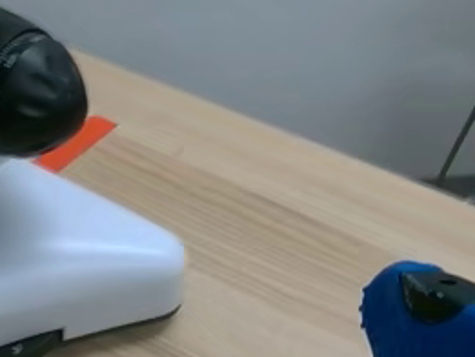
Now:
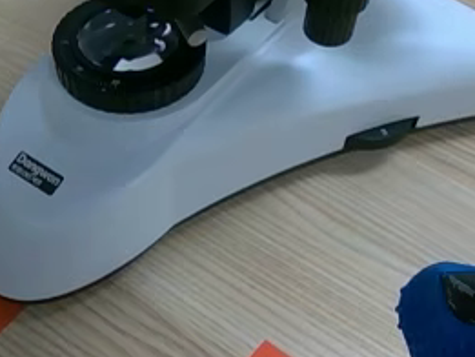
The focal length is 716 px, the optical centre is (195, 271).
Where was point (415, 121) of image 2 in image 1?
[60, 333]
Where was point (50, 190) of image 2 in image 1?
out of view
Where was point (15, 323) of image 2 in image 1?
out of view
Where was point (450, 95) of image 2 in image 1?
[97, 303]
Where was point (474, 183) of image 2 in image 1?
out of view
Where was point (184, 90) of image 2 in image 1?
out of view
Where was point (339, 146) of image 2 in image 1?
out of view
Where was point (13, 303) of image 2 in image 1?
out of view
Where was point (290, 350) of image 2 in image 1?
out of view
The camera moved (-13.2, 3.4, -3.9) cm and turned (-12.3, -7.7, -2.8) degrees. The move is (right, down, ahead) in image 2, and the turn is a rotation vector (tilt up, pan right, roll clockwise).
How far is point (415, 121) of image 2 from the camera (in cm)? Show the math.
In image 1: (60, 333)
Lens distortion: small
Without the rotation = (60, 333) rotated by (12.3, 7.7, 2.8) degrees = (159, 174)
Parallax in x = 159 - 415 = -256 px
Pixels from centre = 159 - 195 = -36 px
Depth = (focal length * move right - pixels from centre * move ahead) / parallax = (716 * (-13.2) - (-36) * (-3.9)) / (-256) = (-9451.2 - 140.4) / (-256) = -9591.6 / (-256) = 37.5 cm
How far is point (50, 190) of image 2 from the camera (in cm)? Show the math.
In image 1: out of view, so can't triangulate
Depth ~ 29.2 cm
